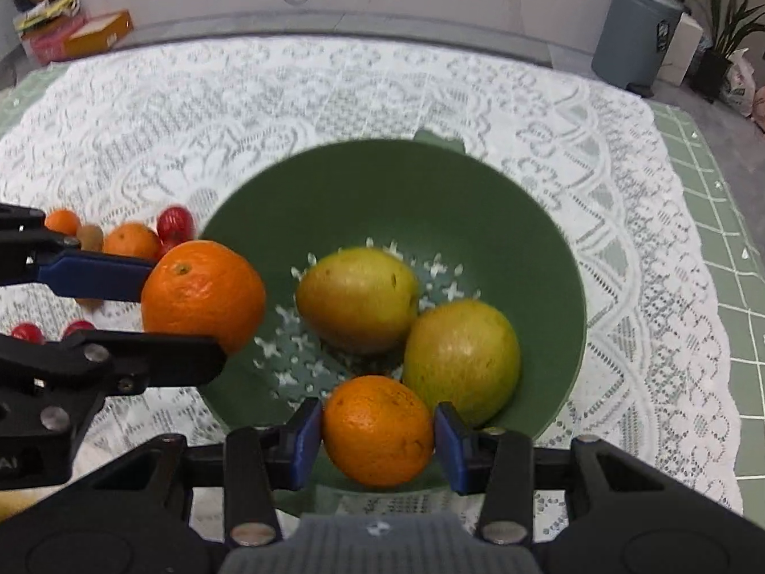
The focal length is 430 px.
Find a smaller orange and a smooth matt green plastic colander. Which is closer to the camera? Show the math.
Smaller orange: at (378, 430), depth ~ 13.4 cm
Smooth matt green plastic colander: at (387, 193), depth ~ 26.6 cm
Depths: 13.4 < 26.6
Closer: smaller orange
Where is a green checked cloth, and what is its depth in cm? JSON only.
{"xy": [729, 245], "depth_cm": 32.2}
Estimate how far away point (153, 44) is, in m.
1.40
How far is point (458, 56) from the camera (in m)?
0.46
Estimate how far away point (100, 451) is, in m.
0.23
